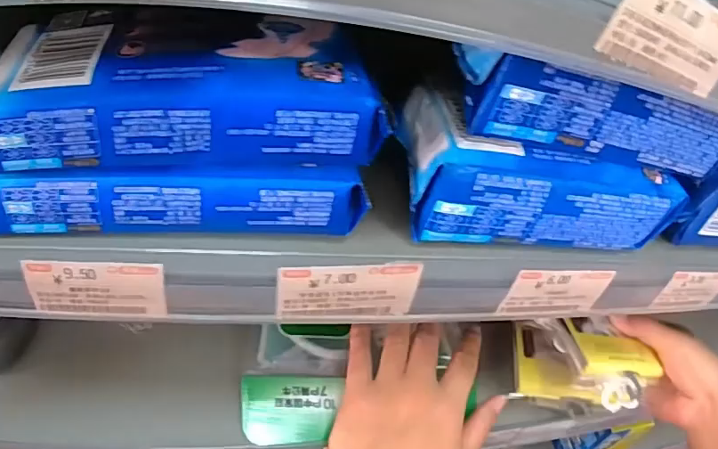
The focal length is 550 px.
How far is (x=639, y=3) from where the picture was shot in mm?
131

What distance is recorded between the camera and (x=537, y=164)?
8.58 inches

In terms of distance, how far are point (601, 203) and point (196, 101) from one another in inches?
6.84

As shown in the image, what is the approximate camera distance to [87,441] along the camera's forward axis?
12.48 inches

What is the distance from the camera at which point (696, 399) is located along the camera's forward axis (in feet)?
1.071

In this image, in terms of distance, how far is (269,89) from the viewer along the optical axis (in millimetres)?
172

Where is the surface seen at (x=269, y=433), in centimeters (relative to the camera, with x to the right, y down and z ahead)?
(-6.0, 13.3, 33.2)

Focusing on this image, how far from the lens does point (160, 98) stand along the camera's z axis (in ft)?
0.539

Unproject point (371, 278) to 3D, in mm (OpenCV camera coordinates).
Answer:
(5, 21, 208)

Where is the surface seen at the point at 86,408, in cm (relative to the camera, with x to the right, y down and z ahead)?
(-18.8, 11.9, 32.3)

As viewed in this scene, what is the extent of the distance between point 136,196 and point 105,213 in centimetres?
1.5

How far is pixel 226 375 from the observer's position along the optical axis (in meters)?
0.347

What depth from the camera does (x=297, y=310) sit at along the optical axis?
8.41 inches

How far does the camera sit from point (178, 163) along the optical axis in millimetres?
181
